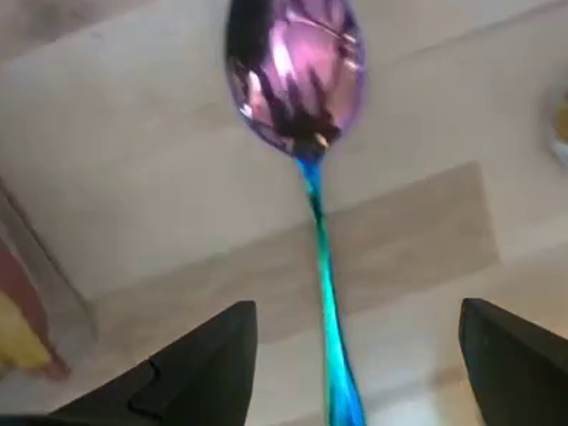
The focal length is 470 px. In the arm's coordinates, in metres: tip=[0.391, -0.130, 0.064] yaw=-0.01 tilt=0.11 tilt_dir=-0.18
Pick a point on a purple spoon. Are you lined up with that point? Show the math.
Purple spoon: pixel (299, 136)
Going straight down, the gripper lands at: (332, 226)
Gap right in the picture ~ -0.011 m
Gap up in the picture ~ 0.035 m
Picture right, in the arm's axes = (cos(yaw), sin(yaw)) = (cos(-0.01), sin(-0.01)) = (1.000, -0.010)
Picture up, in the arm's axes = (-sin(yaw), cos(yaw)) = (0.010, 1.000)
Move = gap right * picture right + gap up * picture up = -0.011 * (1.000, -0.010) + 0.035 * (0.010, 1.000) = (-0.011, 0.035) m
Goal = tip + move = (0.391, -0.130) + (-0.011, 0.035) = (0.380, -0.095) m
Length of the move = sqrt((-0.011)**2 + 0.035**2) = 0.037 m
Lined up (within 0.02 m)? 0.037 >= 0.02, so no
